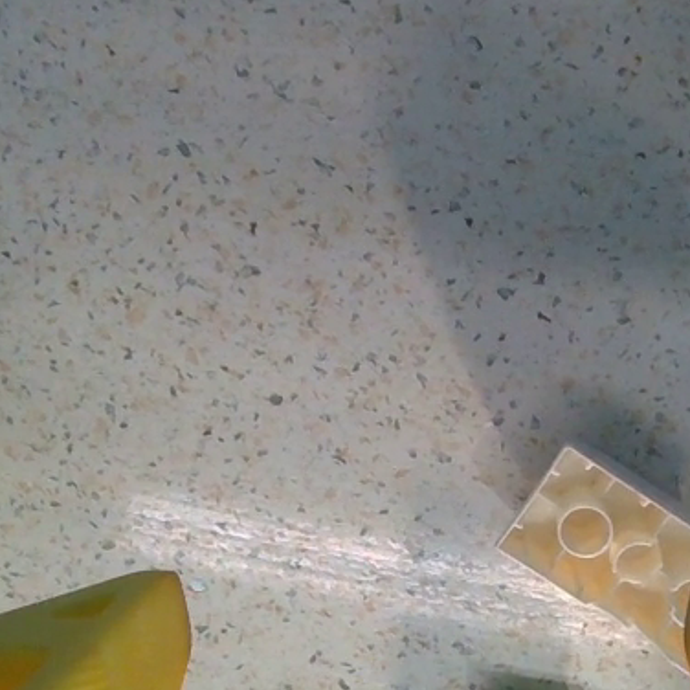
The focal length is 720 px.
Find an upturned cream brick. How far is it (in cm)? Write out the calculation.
Position in the image: (634, 553)
Edge pixels: (598, 609), (667, 505)
Size in pixels = √((667 - 598)² + (609 - 505)²) = 125 px
Physical size ≈ 3.1 cm
Distance from the camera = focal length × physical size / size in pixels = 720 × 3.1 / 125 = 17.9 cm
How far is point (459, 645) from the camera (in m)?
0.205
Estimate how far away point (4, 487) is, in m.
0.218
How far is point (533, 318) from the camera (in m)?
0.192
